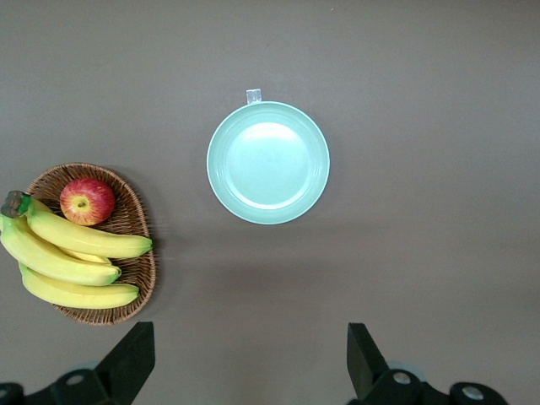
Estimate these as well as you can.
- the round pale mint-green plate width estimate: 19.9 centimeters
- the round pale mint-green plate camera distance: 54.4 centimeters
